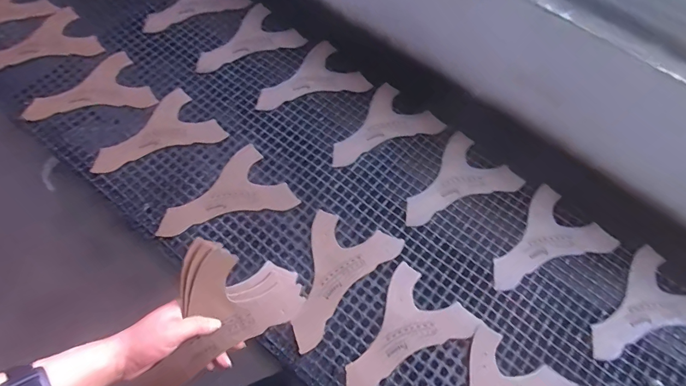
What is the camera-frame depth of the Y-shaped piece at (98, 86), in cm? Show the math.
Opposite edges: (21, 116), (157, 100)
Real size across the line of sight ≈ 27.7 cm
Size in pixels = √((157 − 21)² + (116 − 100)²) = 137 px
Focal length ≈ 390 px
Depth = focal length × real size ÷ size in pixels = 390 × 27.7 ÷ 137 = 78.9 cm
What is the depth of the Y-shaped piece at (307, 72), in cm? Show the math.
Opposite edges: (255, 108), (372, 85)
Real size across the line of sight ≈ 25.5 cm
Size in pixels = √((372 − 255)² + (108 − 85)²) = 119 px
Depth = focal length × real size ÷ size in pixels = 390 × 25.5 ÷ 119 = 83.6 cm
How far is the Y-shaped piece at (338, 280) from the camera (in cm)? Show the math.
Opposite edges: (338, 219), (295, 339)
Real size across the line of sight ≈ 21.1 cm
Size in pixels = √((338 − 295)² + (339 − 219)²) = 127 px
Depth = focal length × real size ÷ size in pixels = 390 × 21.1 ÷ 127 = 64.8 cm
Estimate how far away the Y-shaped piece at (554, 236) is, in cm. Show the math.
Opposite edges: (560, 196), (493, 282)
Real size across the line of sight ≈ 19.2 cm
Size in pixels = √((560 − 493)² + (282 − 196)²) = 109 px
Depth = focal length × real size ÷ size in pixels = 390 × 19.2 ÷ 109 = 68.7 cm
